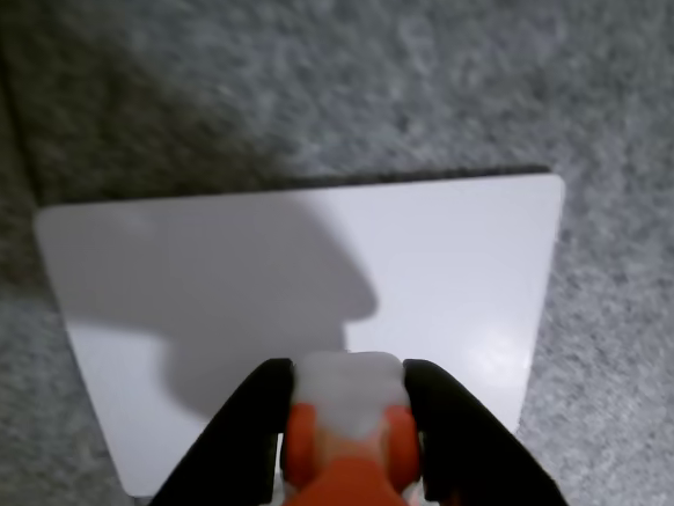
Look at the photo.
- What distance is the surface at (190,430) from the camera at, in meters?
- Maybe 0.171 m.
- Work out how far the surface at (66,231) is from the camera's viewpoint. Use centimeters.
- 13.7 cm or so.
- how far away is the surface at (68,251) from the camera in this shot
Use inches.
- Estimated at 5.5 in.
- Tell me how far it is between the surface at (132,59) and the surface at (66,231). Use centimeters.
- It comes to 6.1 cm.
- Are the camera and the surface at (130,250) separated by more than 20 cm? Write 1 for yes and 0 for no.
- 0
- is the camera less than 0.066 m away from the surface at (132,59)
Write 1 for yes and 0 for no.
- 0
